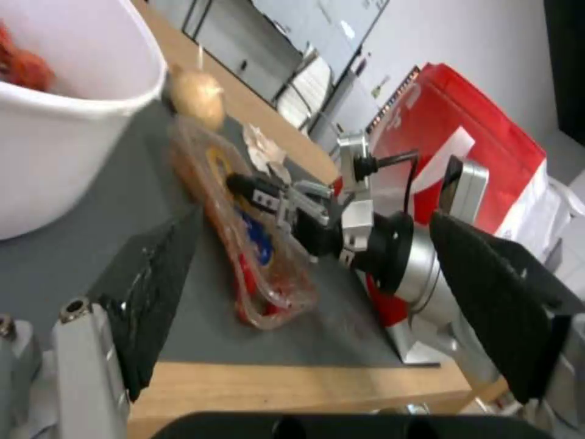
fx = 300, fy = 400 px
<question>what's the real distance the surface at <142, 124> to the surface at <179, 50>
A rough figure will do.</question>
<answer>0.30 m.</answer>
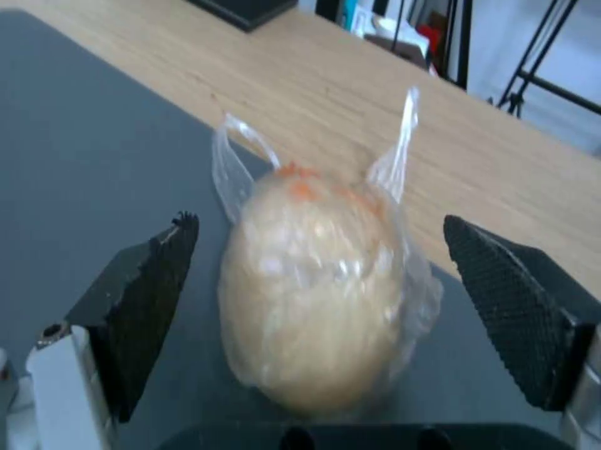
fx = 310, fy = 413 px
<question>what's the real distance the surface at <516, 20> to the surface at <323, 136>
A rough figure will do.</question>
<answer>2.56 m.</answer>
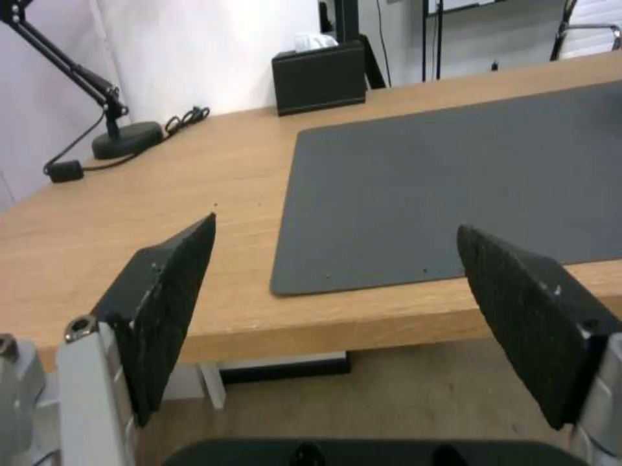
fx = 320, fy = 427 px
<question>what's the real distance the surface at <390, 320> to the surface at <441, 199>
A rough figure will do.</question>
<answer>0.15 m.</answer>
